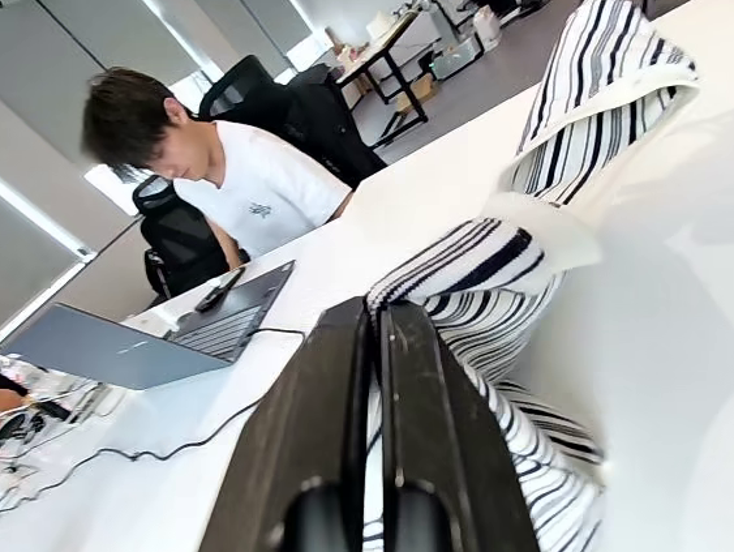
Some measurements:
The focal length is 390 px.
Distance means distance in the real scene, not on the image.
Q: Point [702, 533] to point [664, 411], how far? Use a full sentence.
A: The real-world distance between point [702, 533] and point [664, 411] is approximately 68mm.
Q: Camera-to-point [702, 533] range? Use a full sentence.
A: Point [702, 533] lies at roughly 180mm from the camera.
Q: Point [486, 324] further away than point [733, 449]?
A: nope
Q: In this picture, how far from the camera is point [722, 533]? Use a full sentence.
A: Looking through the camera, point [722, 533] is about 175mm away.
